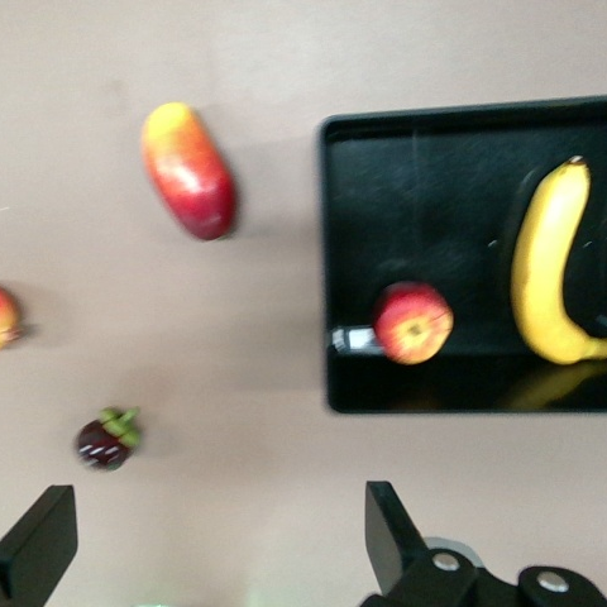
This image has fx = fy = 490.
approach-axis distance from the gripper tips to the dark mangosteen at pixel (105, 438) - 0.352 m.
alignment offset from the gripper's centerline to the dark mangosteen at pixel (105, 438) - 0.150 m left, 0.108 m down.
